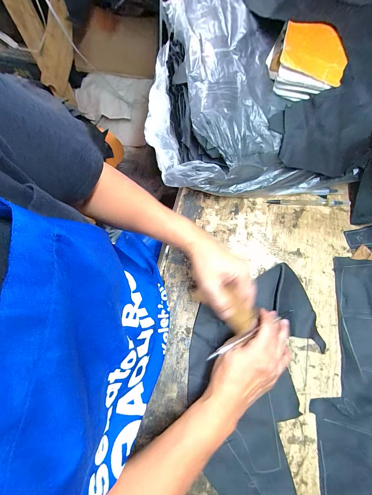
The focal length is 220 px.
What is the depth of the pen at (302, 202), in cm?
41.3
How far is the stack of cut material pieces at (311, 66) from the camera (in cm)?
34.2
